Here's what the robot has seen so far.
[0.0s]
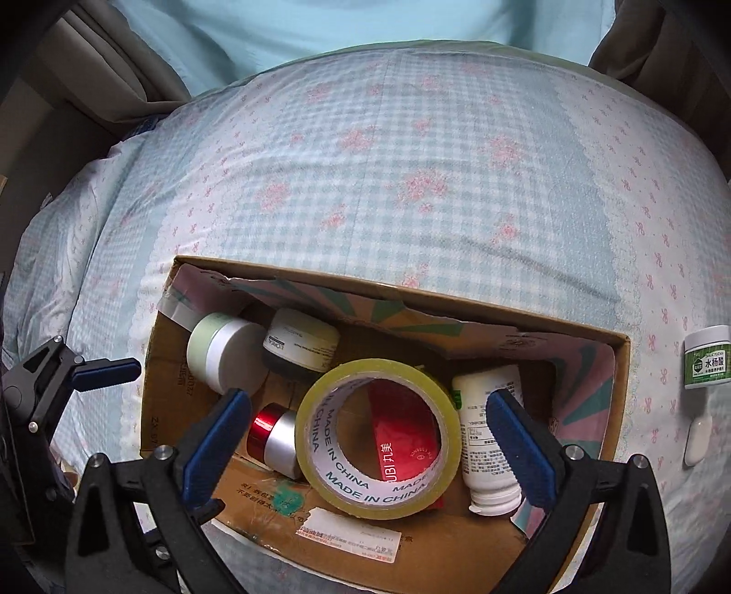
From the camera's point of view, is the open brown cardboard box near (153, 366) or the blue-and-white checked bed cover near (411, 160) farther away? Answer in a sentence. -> Of the blue-and-white checked bed cover near (411, 160) and the open brown cardboard box near (153, 366), the more distant from the viewpoint is the blue-and-white checked bed cover.
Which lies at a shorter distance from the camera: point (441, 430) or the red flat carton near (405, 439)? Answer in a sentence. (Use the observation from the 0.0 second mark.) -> Comparing how far point (441, 430) and the red flat carton near (405, 439) are from the camera, the nearer is point (441, 430).
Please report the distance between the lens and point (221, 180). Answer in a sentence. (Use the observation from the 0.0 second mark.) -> The camera sees point (221, 180) at a depth of 33.3 cm.
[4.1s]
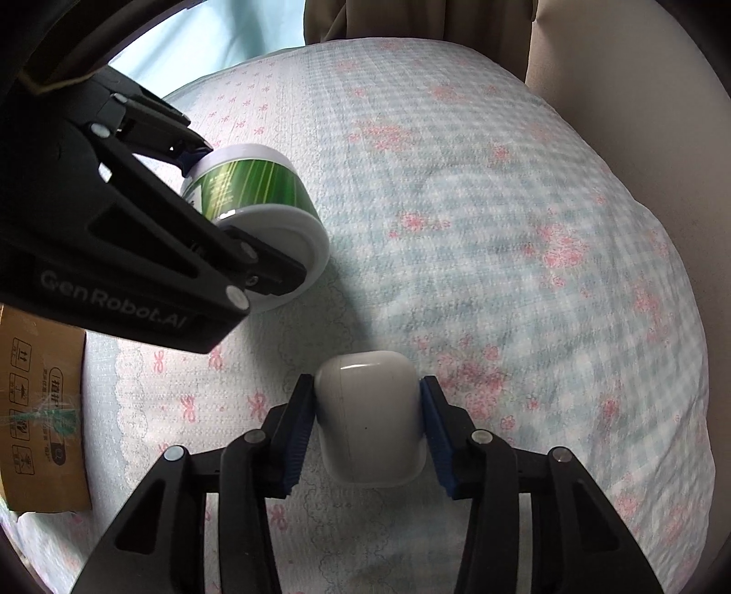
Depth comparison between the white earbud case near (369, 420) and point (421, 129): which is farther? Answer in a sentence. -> Ranking the white earbud case near (369, 420) and point (421, 129) by depth, the farther comes out as point (421, 129).
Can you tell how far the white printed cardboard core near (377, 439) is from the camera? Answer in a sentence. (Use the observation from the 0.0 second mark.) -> Measured from the camera, the white printed cardboard core near (377, 439) is 17.4 cm away.
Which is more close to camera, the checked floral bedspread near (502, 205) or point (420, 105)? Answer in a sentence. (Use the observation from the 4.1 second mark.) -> Between the checked floral bedspread near (502, 205) and point (420, 105), the lens is nearest to the checked floral bedspread near (502, 205).
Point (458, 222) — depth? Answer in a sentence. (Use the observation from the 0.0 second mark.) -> The distance between the camera and point (458, 222) comes out to 23.2 cm.
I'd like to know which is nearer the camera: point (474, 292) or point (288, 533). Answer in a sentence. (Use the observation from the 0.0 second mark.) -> Between point (474, 292) and point (288, 533), the one more in the foreground is point (288, 533).
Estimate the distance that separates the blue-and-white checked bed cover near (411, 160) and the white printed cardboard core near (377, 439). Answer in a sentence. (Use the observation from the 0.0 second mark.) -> The straight-line distance between the blue-and-white checked bed cover near (411, 160) and the white printed cardboard core near (377, 439) is 26.0 cm.
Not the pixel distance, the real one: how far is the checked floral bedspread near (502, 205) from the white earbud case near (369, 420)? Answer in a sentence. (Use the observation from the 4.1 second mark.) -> The distance separating the checked floral bedspread near (502, 205) and the white earbud case near (369, 420) is roughly 15.7 cm.
